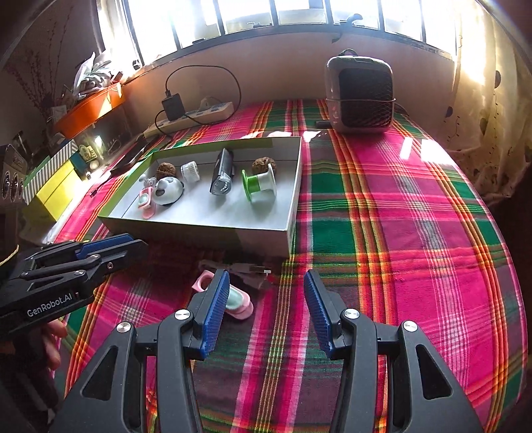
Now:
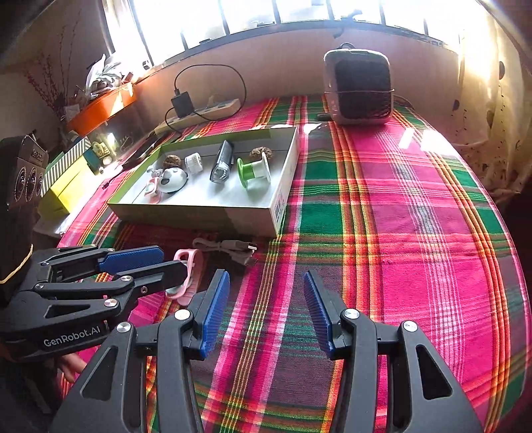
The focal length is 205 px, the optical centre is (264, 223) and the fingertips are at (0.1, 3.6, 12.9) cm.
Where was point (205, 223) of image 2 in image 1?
[209, 240]
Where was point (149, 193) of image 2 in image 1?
[143, 206]
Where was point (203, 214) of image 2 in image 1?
[206, 231]
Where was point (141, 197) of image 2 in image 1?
[134, 209]
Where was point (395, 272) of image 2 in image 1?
[407, 289]
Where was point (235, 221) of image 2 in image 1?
[243, 239]
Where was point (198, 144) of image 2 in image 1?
[193, 151]
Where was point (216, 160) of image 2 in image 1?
[217, 171]
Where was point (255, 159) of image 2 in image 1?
[260, 171]
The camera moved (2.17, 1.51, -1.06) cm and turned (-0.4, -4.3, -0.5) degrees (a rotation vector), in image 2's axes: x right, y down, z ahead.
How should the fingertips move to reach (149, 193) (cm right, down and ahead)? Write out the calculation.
Same point in image 1: (143, 206)
Lens distortion: significant, but it mostly cancels in the depth
With the camera's turn undone = (143, 206) rotated by (0.4, 4.3, 0.5) degrees = (163, 204)
Disparity in x = 163 - 149 = 14 px
Pixels from centre = 163 - 264 = -101 px
Depth = (focal length * move right - pixels from centre * move ahead) / disparity = (205 * 2.17 - (-101) * (-1.06)) / 14 = (444.85 - 107.06) / 14 = 337.79 / 14 = 24.1 cm
Right of the camera ≈ -15.4 cm
Down from the camera ≈ -4.0 cm
From the fingertips = (right, down, depth) - fingertips = (-15.4, -4.0, 24.1) - (0.1, 3.6, 12.9) = (-15.5, -7.6, 11.2) cm
If I closed now, would that point be between the fingertips? no
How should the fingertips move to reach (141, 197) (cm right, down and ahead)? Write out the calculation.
Same point in image 1: (134, 209)
Lens distortion: too large to triangulate
Estimated depth ≈ 27.2 cm
Right of the camera ≈ -18.8 cm
Down from the camera ≈ -3.9 cm
From the fingertips = (right, down, depth) - fingertips = (-18.8, -3.9, 27.2) - (0.1, 3.6, 12.9) = (-18.9, -7.5, 14.3) cm
If I closed now, would that point be between the fingertips? no
